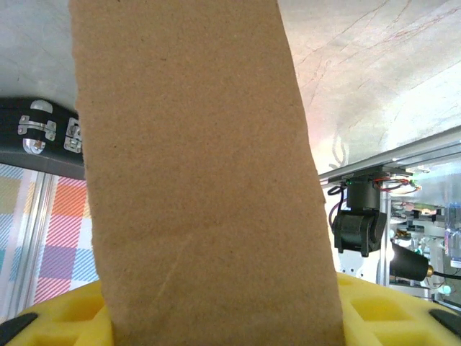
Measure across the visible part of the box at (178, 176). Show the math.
Actual size ≈ 5.5 cm
Opposite edges: (87, 187), (312, 160)
Apparent size = √((312 − 87)² + (187 − 160)²) = 227 px
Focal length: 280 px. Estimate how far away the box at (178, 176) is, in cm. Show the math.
Distance from the camera = focal length × actual size ÷ apparent size = 280 × 5.5 ÷ 227 = 6.8 cm
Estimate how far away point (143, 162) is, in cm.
6.8
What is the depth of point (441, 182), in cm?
54.8
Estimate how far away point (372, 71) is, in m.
0.203
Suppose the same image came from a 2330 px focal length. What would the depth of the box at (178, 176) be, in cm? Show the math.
Distance from the camera = focal length × actual size ÷ apparent size = 2330 × 5.5 ÷ 227 = 56.5 cm
